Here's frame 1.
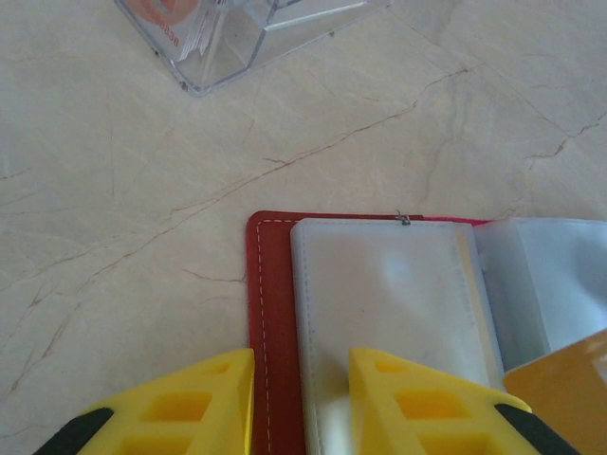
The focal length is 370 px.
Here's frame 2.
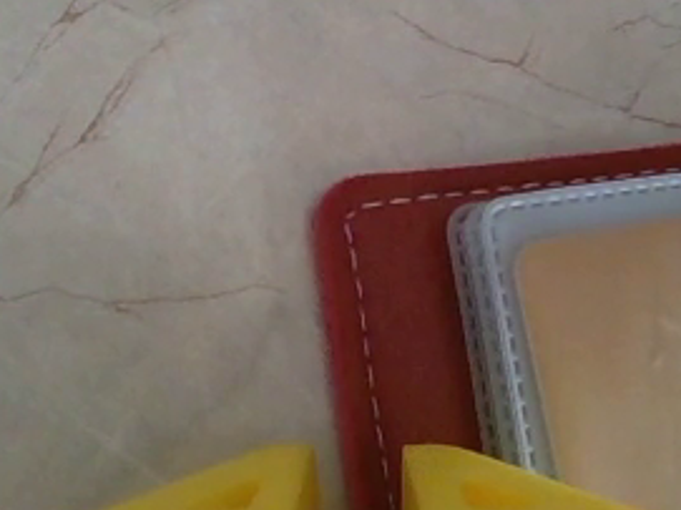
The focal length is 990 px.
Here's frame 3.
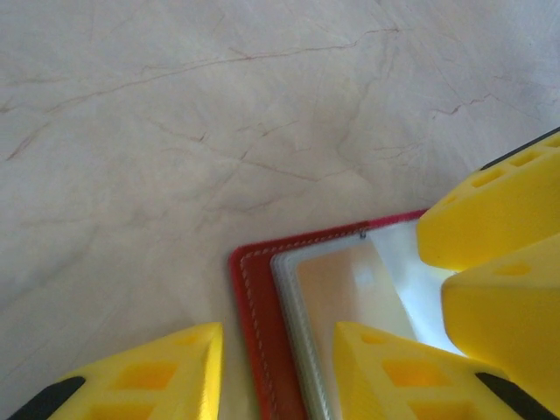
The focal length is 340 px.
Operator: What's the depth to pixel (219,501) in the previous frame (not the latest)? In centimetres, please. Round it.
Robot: 8 cm
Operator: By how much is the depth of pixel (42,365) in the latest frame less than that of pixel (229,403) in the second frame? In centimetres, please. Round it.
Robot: 2 cm
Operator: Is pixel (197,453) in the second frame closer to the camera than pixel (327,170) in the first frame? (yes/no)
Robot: yes
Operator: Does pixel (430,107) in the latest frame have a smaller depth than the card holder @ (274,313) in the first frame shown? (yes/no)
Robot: no
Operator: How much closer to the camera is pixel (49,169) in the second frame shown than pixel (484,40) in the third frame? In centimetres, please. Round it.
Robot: 13 cm
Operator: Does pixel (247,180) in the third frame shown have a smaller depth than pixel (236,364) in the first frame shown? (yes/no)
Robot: no
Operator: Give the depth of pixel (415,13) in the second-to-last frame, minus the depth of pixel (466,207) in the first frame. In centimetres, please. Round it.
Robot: -3 cm
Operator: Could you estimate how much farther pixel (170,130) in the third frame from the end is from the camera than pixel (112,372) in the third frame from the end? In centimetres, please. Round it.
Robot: 2 cm
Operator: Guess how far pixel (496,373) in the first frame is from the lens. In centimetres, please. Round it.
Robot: 11 cm
